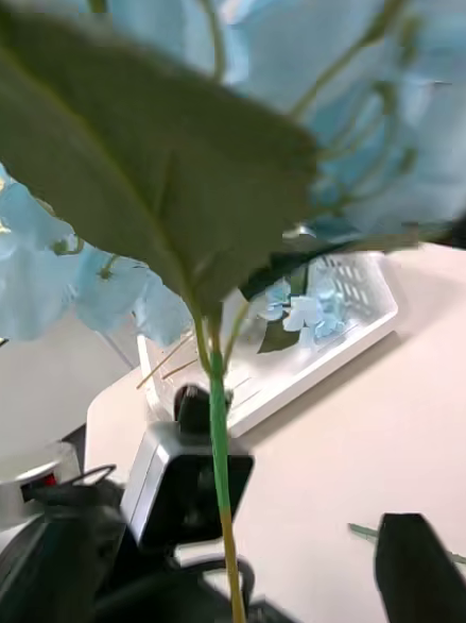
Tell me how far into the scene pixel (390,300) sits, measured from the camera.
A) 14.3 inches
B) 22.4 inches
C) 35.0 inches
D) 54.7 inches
B)
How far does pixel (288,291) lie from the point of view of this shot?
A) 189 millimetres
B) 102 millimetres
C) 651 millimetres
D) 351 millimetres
C)
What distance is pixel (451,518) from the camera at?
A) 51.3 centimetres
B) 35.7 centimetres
B)
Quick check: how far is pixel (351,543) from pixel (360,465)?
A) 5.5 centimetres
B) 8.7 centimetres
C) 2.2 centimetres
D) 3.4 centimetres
B)
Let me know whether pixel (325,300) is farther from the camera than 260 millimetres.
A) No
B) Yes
B)
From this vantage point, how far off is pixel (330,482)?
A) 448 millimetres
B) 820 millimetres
A)
